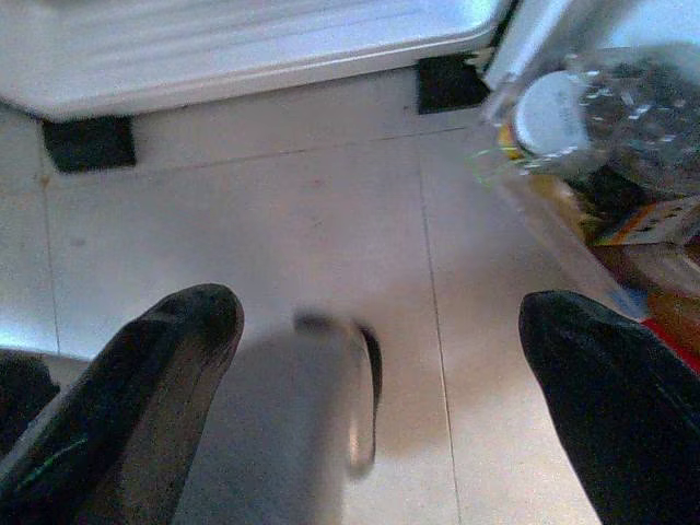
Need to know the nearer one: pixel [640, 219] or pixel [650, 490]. pixel [650, 490]
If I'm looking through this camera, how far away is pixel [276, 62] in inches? 21.7
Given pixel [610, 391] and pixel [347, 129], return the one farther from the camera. pixel [347, 129]
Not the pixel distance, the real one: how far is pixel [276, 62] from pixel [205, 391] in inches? 21.3
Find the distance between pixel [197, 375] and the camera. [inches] 3.2
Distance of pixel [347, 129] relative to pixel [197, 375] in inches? 23.5
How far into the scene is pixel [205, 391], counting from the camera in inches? 3.4
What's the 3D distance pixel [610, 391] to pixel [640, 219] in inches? 14.4
